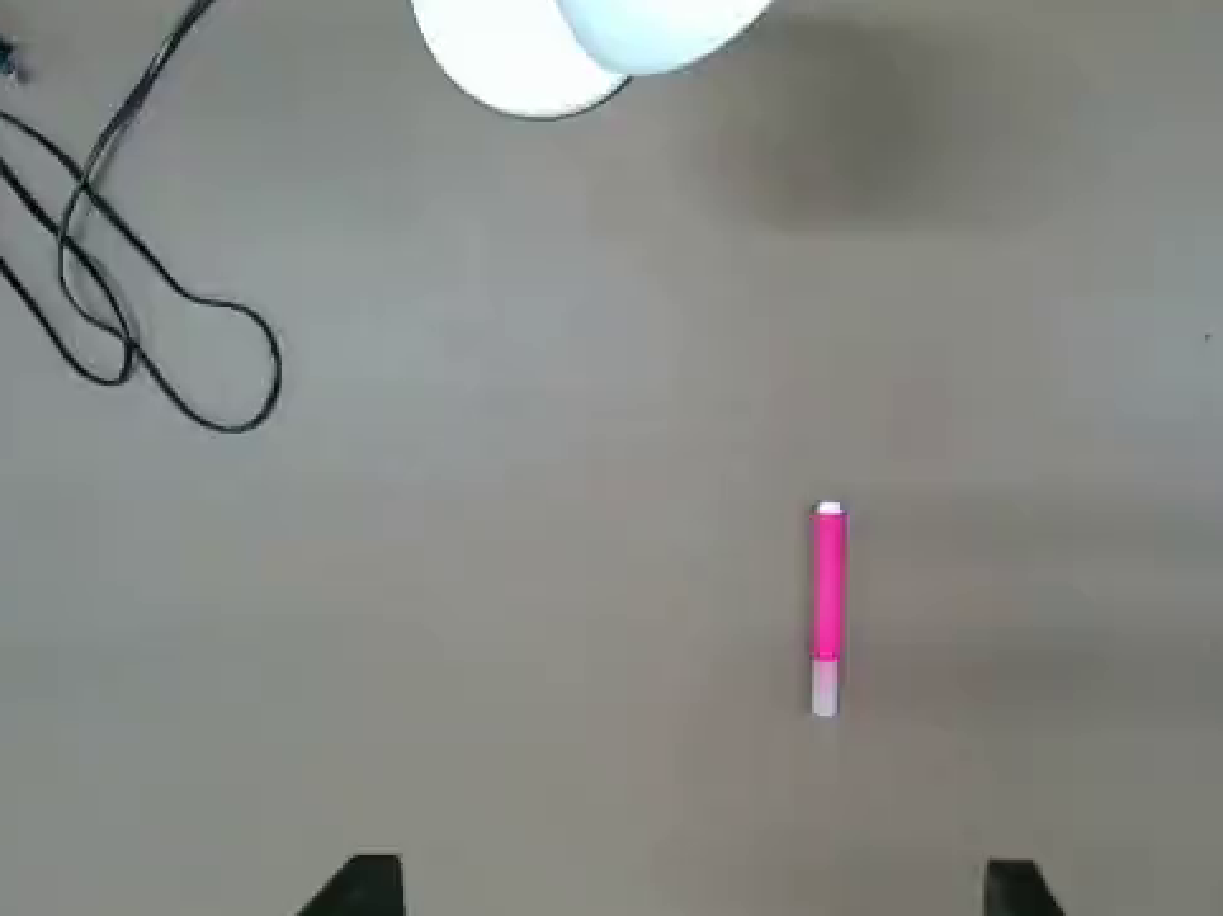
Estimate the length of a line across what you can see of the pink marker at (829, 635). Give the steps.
True span ~ 13.3 cm
Edge pixels: (829, 503), (829, 716)
Span in pixels = 716 - 503 = 213 px
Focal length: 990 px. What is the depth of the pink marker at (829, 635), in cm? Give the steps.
Depth = focal length * true span / span in pixels = 990 * 13.3 / 213 = 61.8 cm
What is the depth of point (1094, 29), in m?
0.567
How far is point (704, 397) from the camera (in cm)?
59.3
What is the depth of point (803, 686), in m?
0.618
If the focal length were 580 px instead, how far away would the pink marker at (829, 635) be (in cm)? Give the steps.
Depth = focal length * true span / span in pixels = 580 * 13.3 / 213 = 36.2 cm
